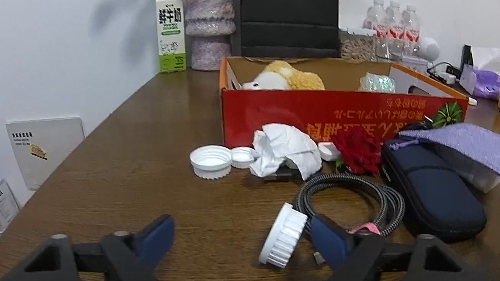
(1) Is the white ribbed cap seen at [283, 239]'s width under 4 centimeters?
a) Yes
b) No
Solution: a)
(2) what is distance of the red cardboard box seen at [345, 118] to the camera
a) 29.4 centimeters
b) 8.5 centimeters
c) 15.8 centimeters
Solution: a)
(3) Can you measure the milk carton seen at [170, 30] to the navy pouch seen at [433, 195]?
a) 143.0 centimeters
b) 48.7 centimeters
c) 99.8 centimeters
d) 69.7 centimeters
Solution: d)
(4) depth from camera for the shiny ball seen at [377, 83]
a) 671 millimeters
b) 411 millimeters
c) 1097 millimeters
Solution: b)
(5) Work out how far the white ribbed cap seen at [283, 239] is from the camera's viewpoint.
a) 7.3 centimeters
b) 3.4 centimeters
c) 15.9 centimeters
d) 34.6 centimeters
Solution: c)
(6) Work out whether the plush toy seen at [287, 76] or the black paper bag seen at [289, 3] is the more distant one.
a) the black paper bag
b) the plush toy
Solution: a)
